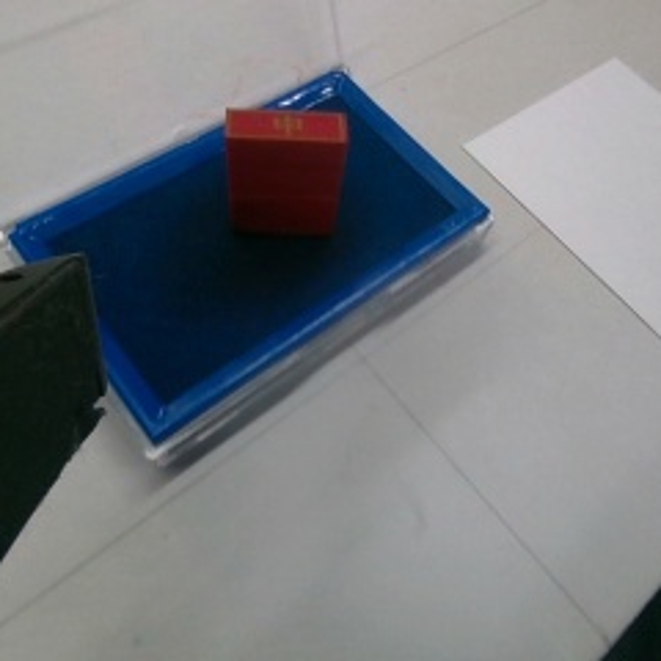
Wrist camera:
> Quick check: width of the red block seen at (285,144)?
Probably around 0.034 m.
